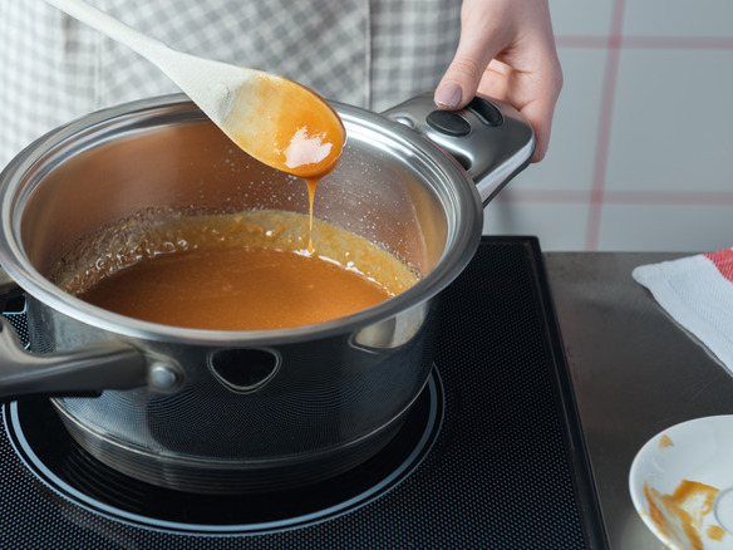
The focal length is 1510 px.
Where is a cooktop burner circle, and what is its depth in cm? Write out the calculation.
Location: (214, 509)
Edges: (25, 463), (406, 475)
Size in pixels = √((406 - 25)² + (475 - 463)²) = 381 px
Physical size ≈ 15.9 cm
Distance from the camera = focal length × physical size / size in pixels = 1510 × 15.9 / 381 = 63.0 cm
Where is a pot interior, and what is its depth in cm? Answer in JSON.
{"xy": [229, 180], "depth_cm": 76.5}
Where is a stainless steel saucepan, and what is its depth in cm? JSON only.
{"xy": [215, 371], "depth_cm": 57.4}
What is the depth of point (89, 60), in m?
0.931
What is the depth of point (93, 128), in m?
0.694
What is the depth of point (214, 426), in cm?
59.7
